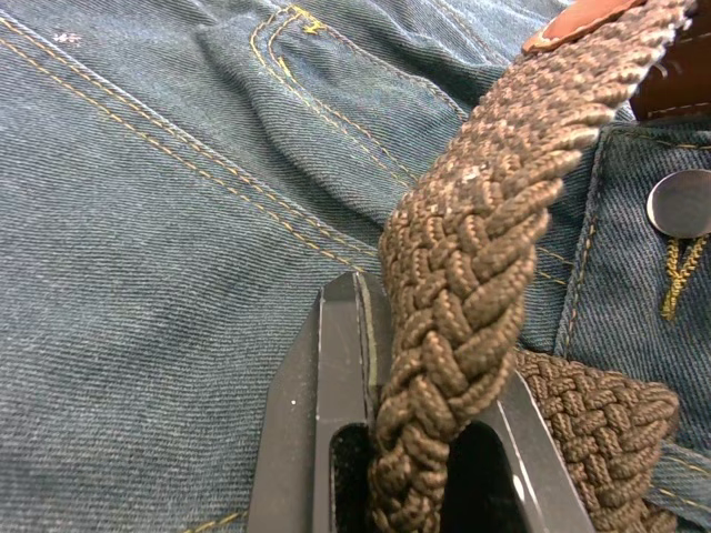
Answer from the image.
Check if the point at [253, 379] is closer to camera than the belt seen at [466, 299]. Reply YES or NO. NO
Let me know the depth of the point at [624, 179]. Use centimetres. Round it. It's roughly 11 centimetres from the lens.
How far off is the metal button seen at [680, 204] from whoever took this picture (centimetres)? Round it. About 10 centimetres.
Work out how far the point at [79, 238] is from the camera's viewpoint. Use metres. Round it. Depth: 0.10 metres.
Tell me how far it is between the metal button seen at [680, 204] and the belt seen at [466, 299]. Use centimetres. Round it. approx 8 centimetres
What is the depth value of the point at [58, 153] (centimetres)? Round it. I'd estimate 11 centimetres.
